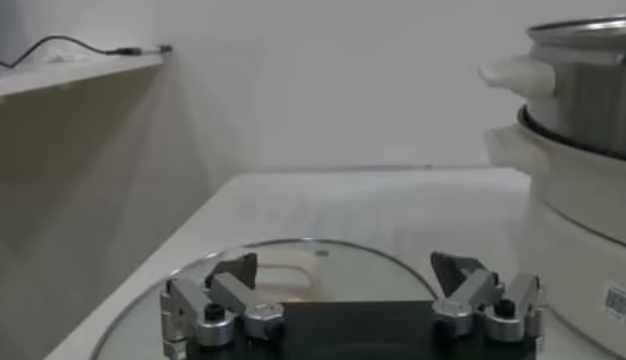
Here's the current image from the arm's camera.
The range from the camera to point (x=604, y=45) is 24.2 cm.
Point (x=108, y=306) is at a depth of 41.6 cm.
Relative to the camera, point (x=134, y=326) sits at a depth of 38.1 cm.
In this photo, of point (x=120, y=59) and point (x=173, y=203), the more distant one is point (x=173, y=203).
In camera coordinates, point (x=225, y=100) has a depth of 71.4 cm.
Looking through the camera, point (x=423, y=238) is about 48.4 cm away.
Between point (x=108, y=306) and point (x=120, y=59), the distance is 35.0 cm.
